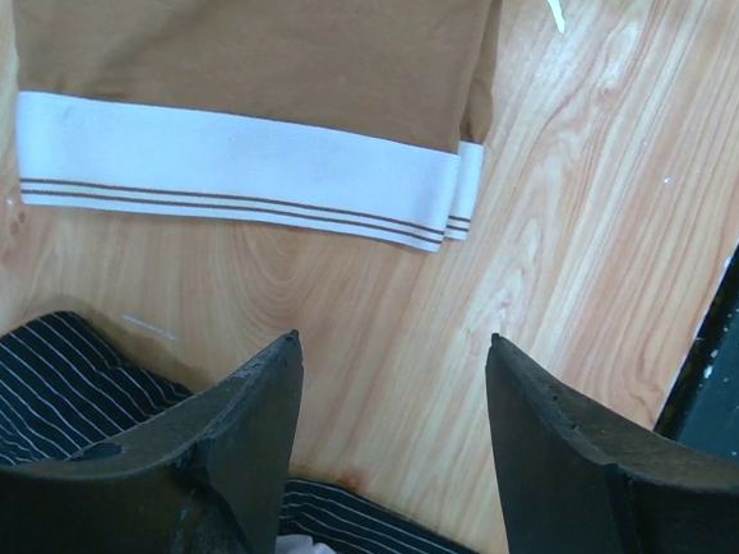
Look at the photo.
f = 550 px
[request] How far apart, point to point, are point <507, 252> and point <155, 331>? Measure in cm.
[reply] 14 cm.
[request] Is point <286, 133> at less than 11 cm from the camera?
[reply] Nope.
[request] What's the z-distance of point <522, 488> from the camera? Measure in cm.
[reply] 10 cm.
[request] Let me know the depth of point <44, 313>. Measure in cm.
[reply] 22 cm.
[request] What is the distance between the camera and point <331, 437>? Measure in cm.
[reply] 23 cm.
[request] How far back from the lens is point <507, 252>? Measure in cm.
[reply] 21 cm.
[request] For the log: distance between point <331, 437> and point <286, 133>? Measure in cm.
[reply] 12 cm.
